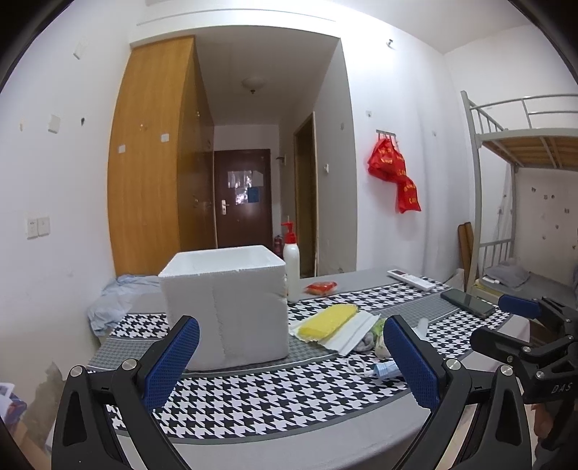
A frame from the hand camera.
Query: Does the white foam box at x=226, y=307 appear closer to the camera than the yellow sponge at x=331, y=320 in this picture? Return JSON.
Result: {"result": true}
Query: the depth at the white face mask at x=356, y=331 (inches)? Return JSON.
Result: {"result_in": 14.7}
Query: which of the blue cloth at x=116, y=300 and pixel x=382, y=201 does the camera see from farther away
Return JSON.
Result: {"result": "pixel x=382, y=201"}
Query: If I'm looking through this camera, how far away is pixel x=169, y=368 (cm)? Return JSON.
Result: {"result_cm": 7.4}
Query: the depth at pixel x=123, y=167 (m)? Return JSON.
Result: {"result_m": 1.185}
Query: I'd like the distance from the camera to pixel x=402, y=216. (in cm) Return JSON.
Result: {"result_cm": 167.8}
